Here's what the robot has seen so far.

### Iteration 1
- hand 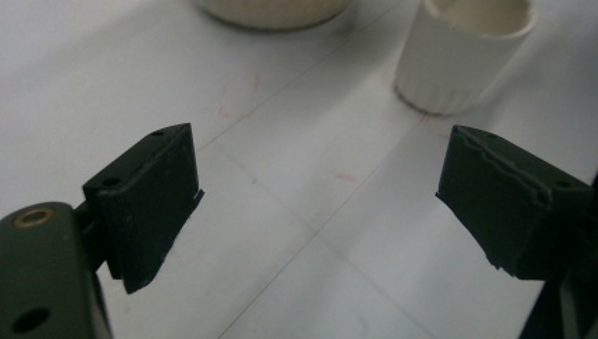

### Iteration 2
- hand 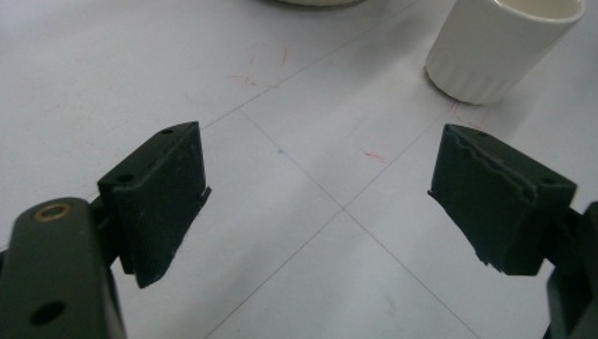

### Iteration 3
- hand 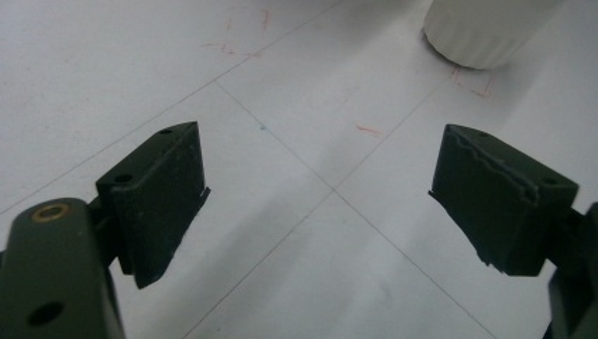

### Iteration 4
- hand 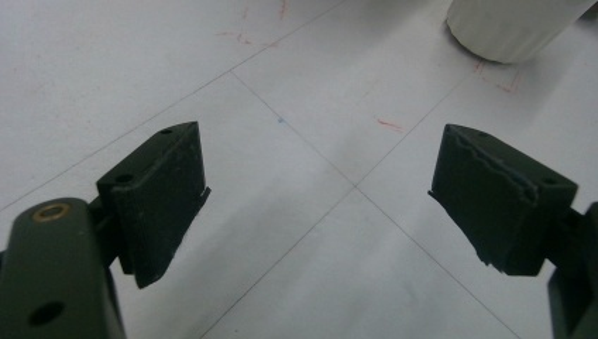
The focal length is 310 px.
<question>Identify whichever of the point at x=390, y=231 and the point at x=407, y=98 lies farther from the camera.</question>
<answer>The farther one is the point at x=407, y=98.</answer>
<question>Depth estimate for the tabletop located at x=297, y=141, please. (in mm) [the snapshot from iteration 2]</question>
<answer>Estimated at 188 millimetres.</answer>
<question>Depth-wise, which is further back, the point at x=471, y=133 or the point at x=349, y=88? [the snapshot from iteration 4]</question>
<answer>The point at x=349, y=88, it's more distant.</answer>
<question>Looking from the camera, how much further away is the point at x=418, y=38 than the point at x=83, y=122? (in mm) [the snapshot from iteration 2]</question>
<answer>Just about 73 millimetres.</answer>
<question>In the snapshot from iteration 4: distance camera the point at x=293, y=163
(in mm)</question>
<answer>It's about 147 millimetres away.</answer>
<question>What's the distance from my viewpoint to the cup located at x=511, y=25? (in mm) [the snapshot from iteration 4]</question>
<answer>I'd say 161 millimetres.</answer>
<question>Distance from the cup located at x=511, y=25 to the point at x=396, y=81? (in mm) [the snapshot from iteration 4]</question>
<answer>The distance is about 64 millimetres.</answer>
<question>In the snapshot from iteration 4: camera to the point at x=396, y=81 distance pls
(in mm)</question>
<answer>The point at x=396, y=81 sits about 177 millimetres away.</answer>
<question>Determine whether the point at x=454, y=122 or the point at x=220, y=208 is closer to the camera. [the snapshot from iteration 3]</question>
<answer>That would be the point at x=220, y=208.</answer>
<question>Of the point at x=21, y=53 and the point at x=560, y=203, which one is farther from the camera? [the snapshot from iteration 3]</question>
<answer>It would be the point at x=21, y=53.</answer>
